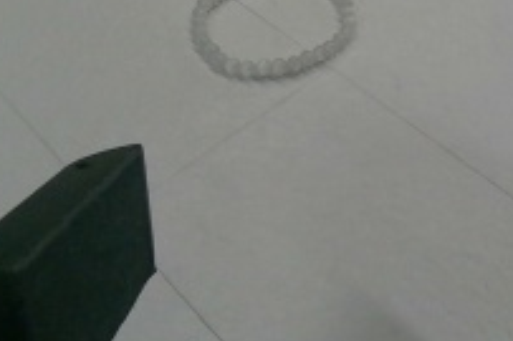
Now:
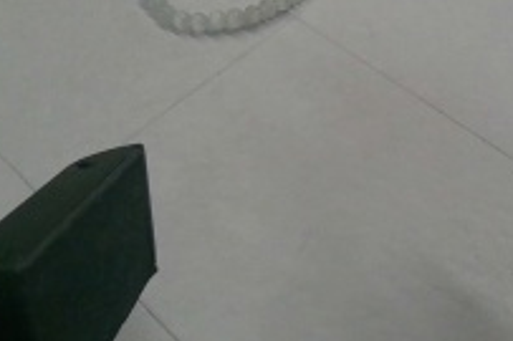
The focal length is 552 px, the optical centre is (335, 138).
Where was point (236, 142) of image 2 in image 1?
[277, 176]
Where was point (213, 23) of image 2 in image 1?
[259, 70]
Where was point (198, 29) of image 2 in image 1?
[246, 74]
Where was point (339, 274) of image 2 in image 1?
[365, 295]
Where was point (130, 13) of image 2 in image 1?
[187, 58]
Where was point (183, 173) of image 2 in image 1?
[231, 200]
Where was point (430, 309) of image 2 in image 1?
[444, 330]
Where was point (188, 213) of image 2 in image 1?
[235, 235]
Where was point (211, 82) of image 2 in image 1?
[256, 121]
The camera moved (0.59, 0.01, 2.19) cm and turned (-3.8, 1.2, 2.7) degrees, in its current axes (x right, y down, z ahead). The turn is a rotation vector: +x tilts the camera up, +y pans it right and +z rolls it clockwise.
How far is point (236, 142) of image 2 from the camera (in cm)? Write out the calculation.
In image 1: (277, 176)
Lens distortion: small
Without the rotation = (277, 176) rotated by (3.8, -1.2, -2.7) degrees = (266, 142)
Parallax in x = 266 − 236 = 30 px
Pixels from centre = 266 − 335 = -69 px
Depth = (focal length × move right − pixels from centre × move ahead) ÷ parallax = (552 × 0.59 − (-69) × 2.19) ÷ 30 = (325.68 − (-151.11)) ÷ 30 = 476.79 ÷ 30 = 15.9 cm
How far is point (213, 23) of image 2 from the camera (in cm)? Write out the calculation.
In image 1: (259, 70)
Lens distortion: small
Without the rotation = (259, 70) rotated by (3.8, -1.2, -2.7) degrees = (242, 36)
Parallax in x = 242 − 213 = 29 px
Pixels from centre = 242 − 335 = -93 px
Depth = (focal length × move right − pixels from centre × move ahead) ÷ parallax = (552 × 0.59 − (-93) × 2.19) ÷ 29 = (325.68 − (-203.67)) ÷ 29 = 529.35 ÷ 29 = 18.3 cm
